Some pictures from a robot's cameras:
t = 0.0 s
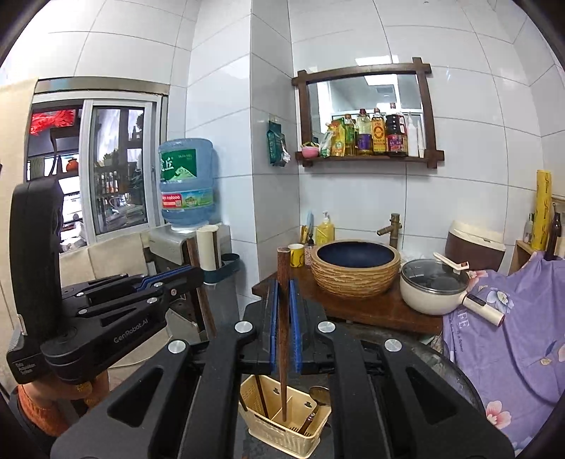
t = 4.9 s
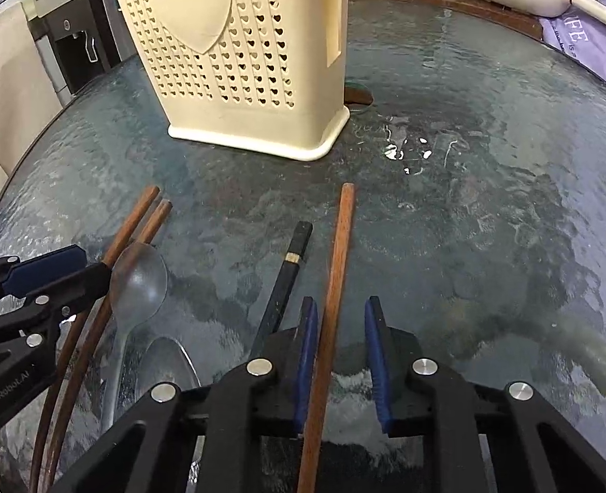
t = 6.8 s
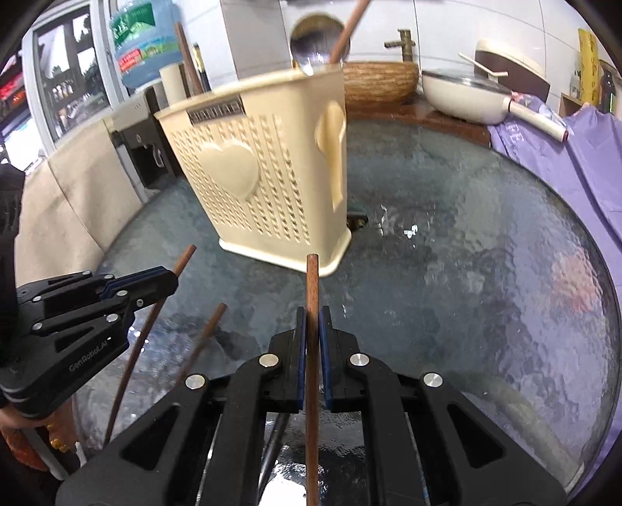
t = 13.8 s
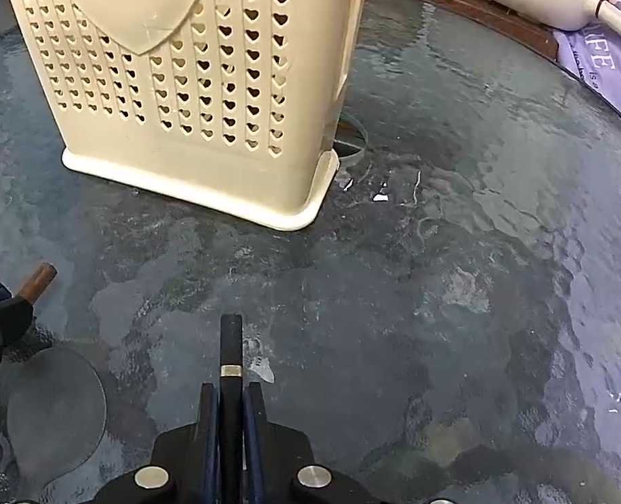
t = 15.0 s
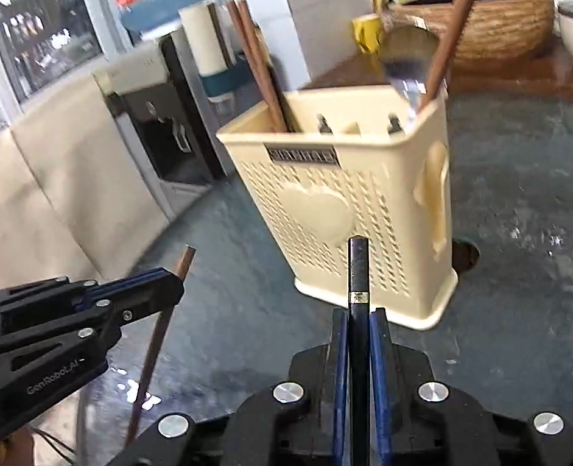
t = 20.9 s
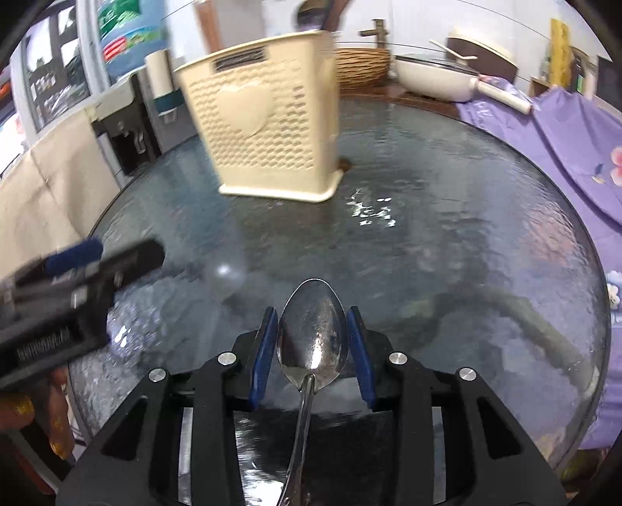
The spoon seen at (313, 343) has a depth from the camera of 107 millimeters.
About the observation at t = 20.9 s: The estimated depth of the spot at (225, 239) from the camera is 209 millimeters.
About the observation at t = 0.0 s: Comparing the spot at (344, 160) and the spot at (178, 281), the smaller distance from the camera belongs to the spot at (178, 281).
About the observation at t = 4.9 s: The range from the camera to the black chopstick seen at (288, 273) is 143 millimeters.
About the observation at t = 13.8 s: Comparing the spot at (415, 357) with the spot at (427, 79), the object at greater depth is the spot at (427, 79).
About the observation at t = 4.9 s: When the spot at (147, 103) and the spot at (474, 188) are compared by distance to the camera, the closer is the spot at (474, 188).
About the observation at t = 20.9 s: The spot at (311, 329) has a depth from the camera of 110 millimeters.
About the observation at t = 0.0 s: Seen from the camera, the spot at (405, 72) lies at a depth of 749 millimeters.
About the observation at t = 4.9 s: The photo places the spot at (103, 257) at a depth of 168 millimeters.
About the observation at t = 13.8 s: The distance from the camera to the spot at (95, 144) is 172 millimeters.
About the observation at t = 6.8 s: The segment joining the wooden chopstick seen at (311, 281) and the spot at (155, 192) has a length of 1019 millimeters.
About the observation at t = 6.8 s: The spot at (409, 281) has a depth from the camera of 188 millimeters.
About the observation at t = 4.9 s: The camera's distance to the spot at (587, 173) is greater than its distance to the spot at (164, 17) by 28 millimeters.
